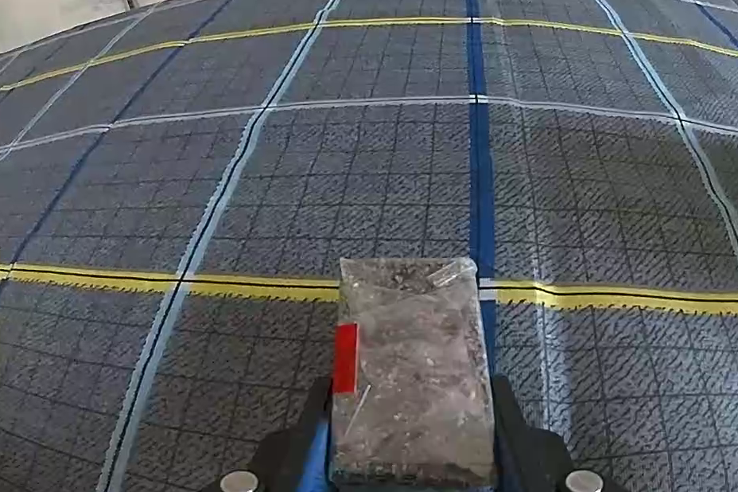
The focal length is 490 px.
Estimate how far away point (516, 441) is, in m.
0.087
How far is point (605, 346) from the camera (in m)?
0.135
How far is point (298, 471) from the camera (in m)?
0.077
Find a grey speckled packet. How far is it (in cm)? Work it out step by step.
Position in the image: (410, 423)
Endpoints: (348, 376), (488, 376)
Size in pixels = 488 - 348 = 140 px
True size: about 3.0 cm
Distance from the camera = focal length * true size / size in pixels = 490 * 3.0 / 140 = 10.5 cm
